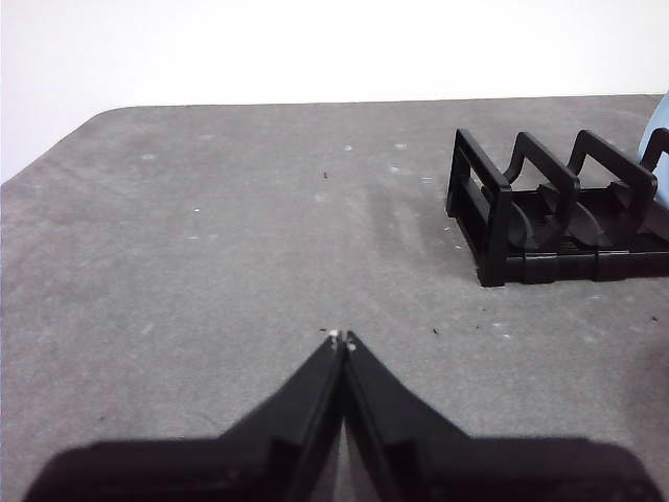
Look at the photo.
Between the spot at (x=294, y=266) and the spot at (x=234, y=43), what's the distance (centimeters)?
They're about 47.2 cm apart.
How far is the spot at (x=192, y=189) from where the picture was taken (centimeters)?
48.1 cm.
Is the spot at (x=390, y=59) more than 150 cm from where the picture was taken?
No
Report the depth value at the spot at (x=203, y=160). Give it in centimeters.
I'd estimate 54.6 cm.
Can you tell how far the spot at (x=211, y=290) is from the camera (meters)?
Its depth is about 0.343 m.
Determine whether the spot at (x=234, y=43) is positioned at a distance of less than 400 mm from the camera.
No
